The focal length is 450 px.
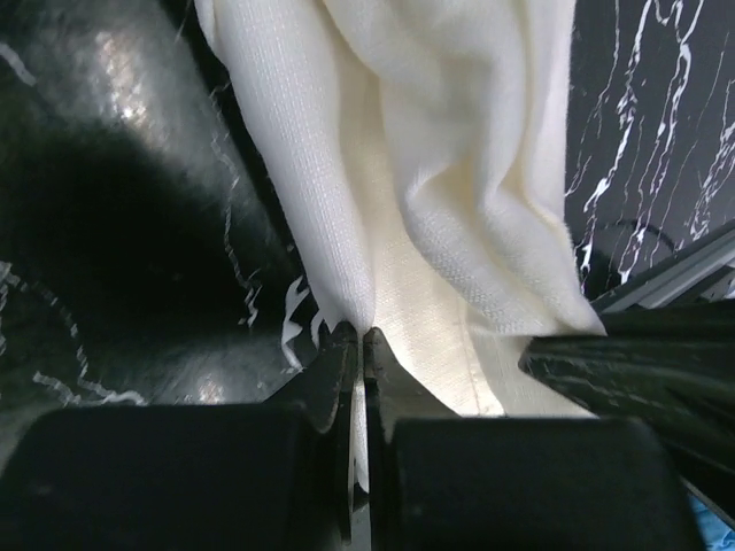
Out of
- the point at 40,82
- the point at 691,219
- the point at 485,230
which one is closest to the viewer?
the point at 40,82

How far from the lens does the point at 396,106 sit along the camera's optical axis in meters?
0.120

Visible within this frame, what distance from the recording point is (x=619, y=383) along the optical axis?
104 mm

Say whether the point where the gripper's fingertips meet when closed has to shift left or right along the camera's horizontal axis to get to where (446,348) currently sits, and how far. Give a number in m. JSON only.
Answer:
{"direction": "right", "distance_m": 0.033}

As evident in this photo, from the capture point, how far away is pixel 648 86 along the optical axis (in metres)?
0.219

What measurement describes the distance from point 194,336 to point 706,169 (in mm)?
354

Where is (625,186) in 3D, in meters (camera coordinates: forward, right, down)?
(0.246, 0.142, -0.052)

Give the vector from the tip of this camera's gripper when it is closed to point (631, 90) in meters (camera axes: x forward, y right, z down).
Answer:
(0.061, 0.126, -0.110)

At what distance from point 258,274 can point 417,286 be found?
5.8 centimetres

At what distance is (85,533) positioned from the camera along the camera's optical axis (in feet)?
0.096

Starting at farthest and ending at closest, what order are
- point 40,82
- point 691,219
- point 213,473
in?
point 691,219 > point 40,82 > point 213,473

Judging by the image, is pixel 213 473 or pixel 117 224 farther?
pixel 117 224

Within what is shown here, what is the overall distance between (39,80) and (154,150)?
23mm

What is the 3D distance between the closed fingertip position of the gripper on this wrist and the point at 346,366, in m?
0.044

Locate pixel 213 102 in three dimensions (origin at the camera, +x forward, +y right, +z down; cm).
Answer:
(10.4, -3.7, -4.1)

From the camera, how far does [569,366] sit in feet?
0.366

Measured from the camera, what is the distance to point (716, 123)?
28.9 cm

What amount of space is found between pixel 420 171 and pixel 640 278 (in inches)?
10.52

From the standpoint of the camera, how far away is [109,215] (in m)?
0.100

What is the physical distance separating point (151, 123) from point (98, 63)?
0.014m

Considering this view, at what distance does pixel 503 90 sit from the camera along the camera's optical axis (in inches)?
4.01

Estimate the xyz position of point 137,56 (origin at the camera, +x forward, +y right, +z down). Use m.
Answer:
(0.092, -0.048, -0.046)

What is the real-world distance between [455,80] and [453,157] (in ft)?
0.060

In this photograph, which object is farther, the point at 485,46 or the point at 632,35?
the point at 632,35

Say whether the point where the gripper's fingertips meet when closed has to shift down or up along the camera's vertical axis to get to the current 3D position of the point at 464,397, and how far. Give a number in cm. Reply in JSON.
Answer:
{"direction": "down", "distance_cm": 3.2}

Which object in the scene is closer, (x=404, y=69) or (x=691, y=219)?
(x=404, y=69)

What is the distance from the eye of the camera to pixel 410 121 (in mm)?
119
